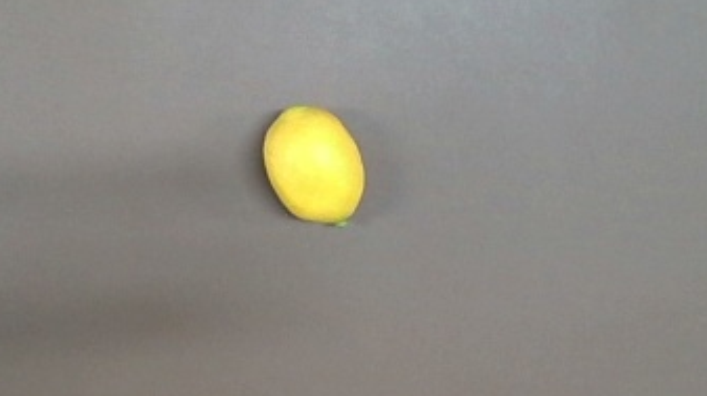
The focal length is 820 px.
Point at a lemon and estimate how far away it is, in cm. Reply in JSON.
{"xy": [311, 154], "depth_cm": 54.6}
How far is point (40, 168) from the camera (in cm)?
59.3
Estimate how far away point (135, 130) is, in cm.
58.5
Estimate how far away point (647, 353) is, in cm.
61.5
